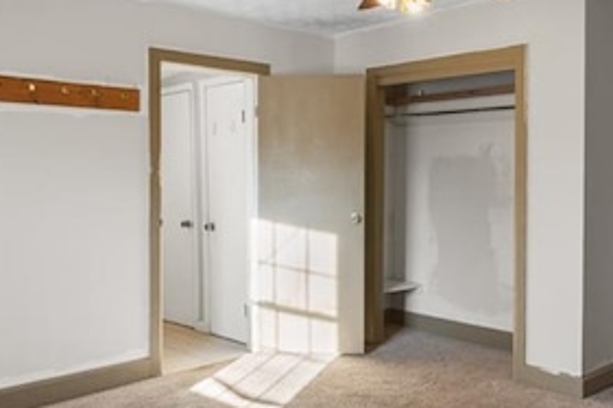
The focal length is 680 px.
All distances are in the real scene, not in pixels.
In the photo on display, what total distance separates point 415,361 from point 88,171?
253cm

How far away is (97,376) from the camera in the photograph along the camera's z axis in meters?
4.20

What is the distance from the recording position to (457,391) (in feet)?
13.4

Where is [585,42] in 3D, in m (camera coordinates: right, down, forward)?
(1.62, -0.94, 3.82)

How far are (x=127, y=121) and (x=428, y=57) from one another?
6.85 ft

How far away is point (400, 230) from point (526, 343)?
189 centimetres

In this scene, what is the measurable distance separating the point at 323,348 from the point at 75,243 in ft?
6.33

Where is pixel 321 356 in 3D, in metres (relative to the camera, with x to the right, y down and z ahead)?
(0.12, 1.10, 4.96)

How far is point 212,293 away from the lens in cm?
567

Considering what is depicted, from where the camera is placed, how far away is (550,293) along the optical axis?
4036 mm

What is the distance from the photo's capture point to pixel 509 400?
3.89 m

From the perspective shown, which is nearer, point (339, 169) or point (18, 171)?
point (18, 171)

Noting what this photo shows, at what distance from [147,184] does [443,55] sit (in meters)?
2.17

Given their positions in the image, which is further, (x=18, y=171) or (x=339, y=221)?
(x=339, y=221)

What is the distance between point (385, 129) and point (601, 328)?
2328mm

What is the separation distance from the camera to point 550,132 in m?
4.00

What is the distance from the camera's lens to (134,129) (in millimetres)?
4318

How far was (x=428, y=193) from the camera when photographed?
562 centimetres

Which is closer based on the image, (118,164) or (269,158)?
(118,164)

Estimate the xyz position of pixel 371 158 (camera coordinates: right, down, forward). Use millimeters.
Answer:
(518, -360, 5261)

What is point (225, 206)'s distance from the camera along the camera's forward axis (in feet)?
18.0
